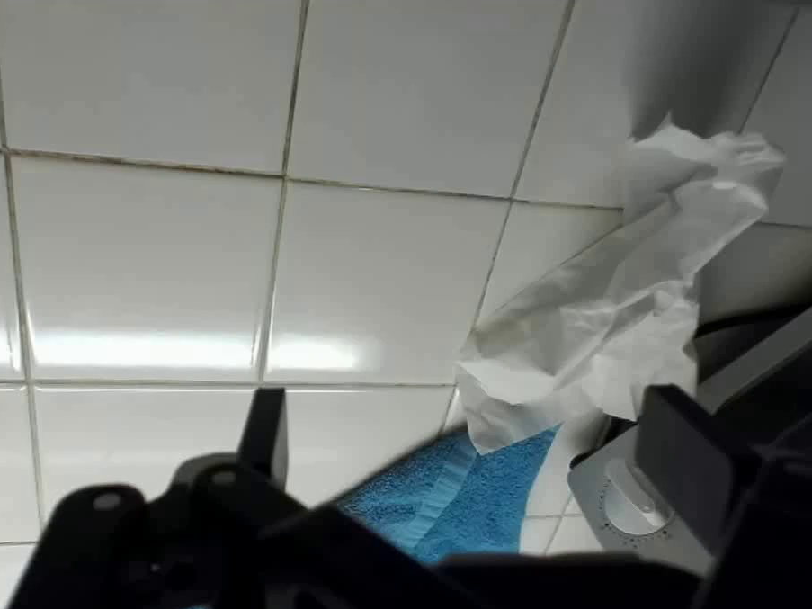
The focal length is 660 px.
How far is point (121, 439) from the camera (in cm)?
34.8
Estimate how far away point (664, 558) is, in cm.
33.1
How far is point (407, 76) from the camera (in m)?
0.28
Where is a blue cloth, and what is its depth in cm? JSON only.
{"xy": [439, 502], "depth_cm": 39.7}
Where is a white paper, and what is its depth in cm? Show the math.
Location: (586, 338)
Opposite edges: (515, 441), (766, 142)
Size in pixels = √((766 − 515)² + (441 − 142)²) = 390 px
True size ≈ 19.4 cm
Distance = focal length × true size ÷ size in pixels = 660 × 19.4 ÷ 390 = 32.8 cm
